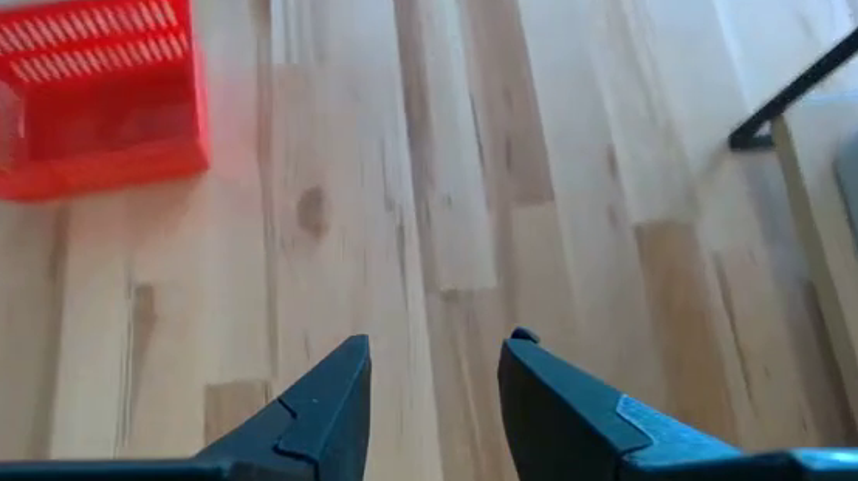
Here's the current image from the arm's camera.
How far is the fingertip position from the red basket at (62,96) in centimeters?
36.1 centimeters

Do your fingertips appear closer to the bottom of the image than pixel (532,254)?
yes

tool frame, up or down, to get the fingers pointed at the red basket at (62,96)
up

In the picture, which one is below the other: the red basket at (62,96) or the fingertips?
the fingertips

